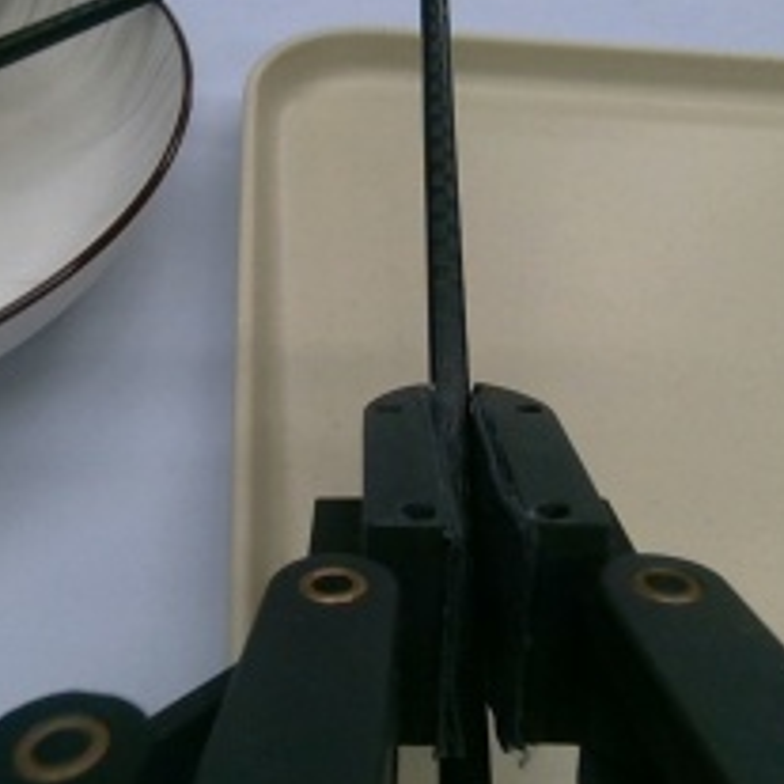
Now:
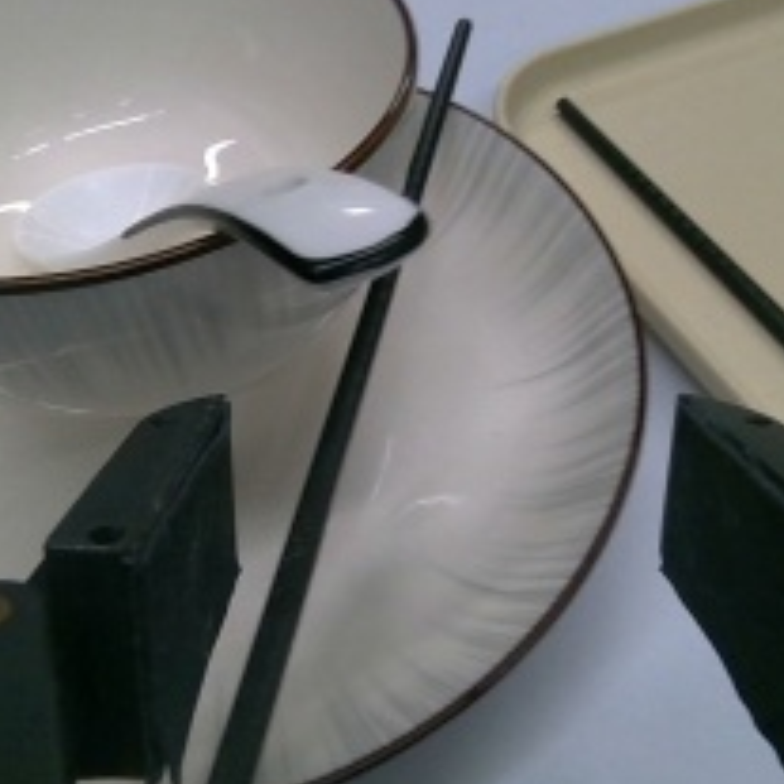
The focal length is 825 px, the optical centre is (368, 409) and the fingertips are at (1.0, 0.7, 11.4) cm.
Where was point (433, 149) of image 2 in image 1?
[106, 16]
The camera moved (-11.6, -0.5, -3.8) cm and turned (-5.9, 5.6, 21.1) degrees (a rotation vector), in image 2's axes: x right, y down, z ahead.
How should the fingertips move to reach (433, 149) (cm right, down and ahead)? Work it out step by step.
In image 1: (106, 16)
Lens distortion: small
Corrected for the turn = (106, 16) rotated by (5.9, -5.6, -21.1) degrees = (-156, 38)
Shift in x = -156 - 433 = -589 px
Pixels from centre = -156 - 368 = -524 px
Depth = (focal length * move right - pixels from centre * move ahead) / shift = (825 * (-11.6) - (-524) * (-3.8)) / (-589) = (-9570 - 1991.2) / (-589) = -11561.2 / (-589) = 19.6 cm
Right of the camera = (x - centre x) * depth / focal length = (433 - 368) * 19.6 / 825 = 1.5 cm
Down from the camera = (y - centre y) * depth / focal length = (149 - 409) * 19.6 / 825 = -6.2 cm
From the fingertips = (right, down, depth) - fingertips = (1.5, -6.2, 19.6) - (1.0, 0.7, 11.4) = (0.5, -6.9, 8.2) cm
Is that point where the fingertips would close? no
